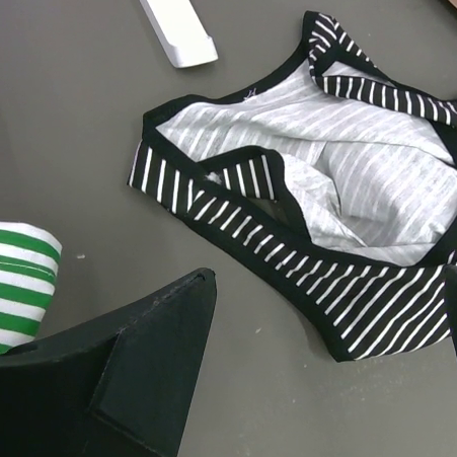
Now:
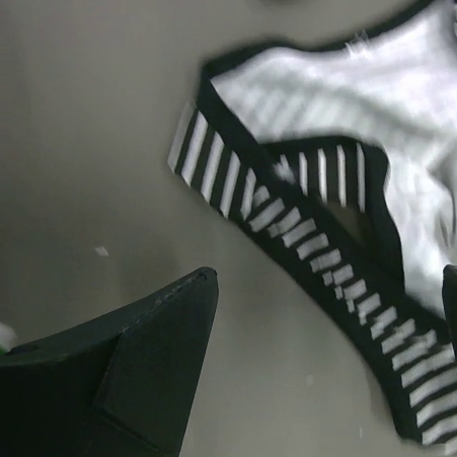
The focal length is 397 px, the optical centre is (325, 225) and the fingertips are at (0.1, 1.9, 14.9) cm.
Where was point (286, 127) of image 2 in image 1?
[210, 150]
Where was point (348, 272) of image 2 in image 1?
[270, 239]
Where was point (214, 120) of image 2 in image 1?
[160, 150]
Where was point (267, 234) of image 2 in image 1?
[205, 221]
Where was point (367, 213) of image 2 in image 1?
[276, 198]
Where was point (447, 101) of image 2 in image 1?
[314, 119]
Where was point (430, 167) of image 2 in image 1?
[312, 161]
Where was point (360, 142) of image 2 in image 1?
[263, 153]
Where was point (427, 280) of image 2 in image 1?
[326, 234]
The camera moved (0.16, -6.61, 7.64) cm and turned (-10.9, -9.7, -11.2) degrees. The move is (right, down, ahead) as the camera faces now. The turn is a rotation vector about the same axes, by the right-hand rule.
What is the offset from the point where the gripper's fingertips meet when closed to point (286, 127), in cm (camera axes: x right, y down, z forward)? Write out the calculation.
Same point in image 1: (210, 150)
Lens distortion: small
Without the rotation = (210, 150) rotated by (10.9, 9.7, 11.2) degrees = (300, 56)
Parallax in y = 56 - 127 = -71 px
Pixels from centre = 56 - 225 = -169 px
Depth = (focal length * move down - pixels from centre * move ahead) / parallax = (397 * (-6.61) - (-169) * 7.64) / (-71) = (-2624.17 - (-1291.16)) / (-71) = -1333.01 / (-71) = 18.8 cm
Right of the camera = (x - centre x) * depth / focal length = (286 - 325) * 18.8 / 397 = -1.8 cm
Down from the camera = (y - centre y) * depth / focal length = (127 - 225) * 18.8 / 397 = -4.6 cm
From the fingertips = (right, down, depth) - fingertips = (-1.8, -4.6, 18.8) - (0.1, 1.9, 14.9) = (-1.9, -6.5, 3.9) cm
Would closing now pinch that exact spot? no
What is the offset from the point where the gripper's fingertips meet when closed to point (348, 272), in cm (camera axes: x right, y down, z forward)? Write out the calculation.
Same point in image 1: (270, 239)
Lens distortion: small
Without the rotation = (270, 239) rotated by (10.9, 9.7, 11.2) degrees = (343, 159)
Parallax in y = 159 - 272 = -113 px
Pixels from centre = 159 - 225 = -66 px
Depth = (focal length * move down - pixels from centre * move ahead) / parallax = (397 * (-6.61) - (-66) * 7.64) / (-113) = (-2624.17 - (-504.24)) / (-113) = -2119.93 / (-113) = 18.8 cm
Right of the camera = (x - centre x) * depth / focal length = (348 - 325) * 18.8 / 397 = 1.1 cm
Down from the camera = (y - centre y) * depth / focal length = (272 - 225) * 18.8 / 397 = 2.2 cm
From the fingertips = (right, down, depth) - fingertips = (1.1, 2.2, 18.8) - (0.1, 1.9, 14.9) = (1.0, 0.3, 3.9) cm
Would closing now pinch that exact spot? no
